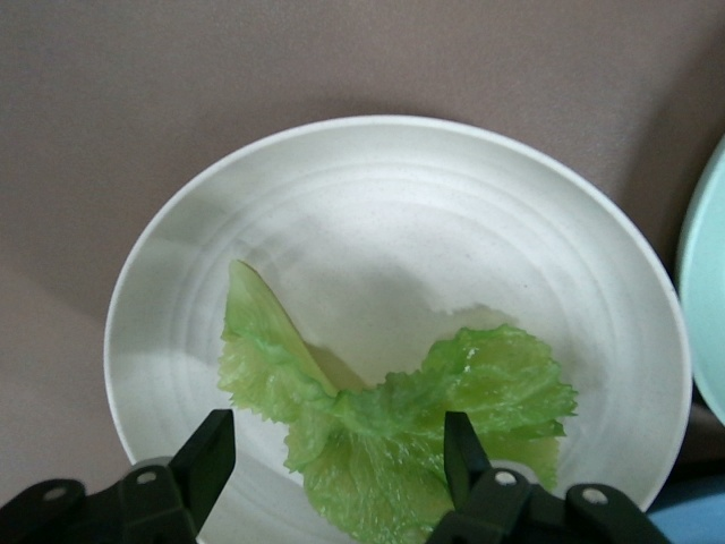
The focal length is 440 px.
Q1. does the camera sit more than 30 centimeters from the beige plate near [374, 227]
(yes/no)
A1. No.

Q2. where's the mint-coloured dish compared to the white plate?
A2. to the right of it

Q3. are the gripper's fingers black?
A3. yes, both of the gripper's fingers are black.

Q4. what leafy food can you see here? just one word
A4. lettuce

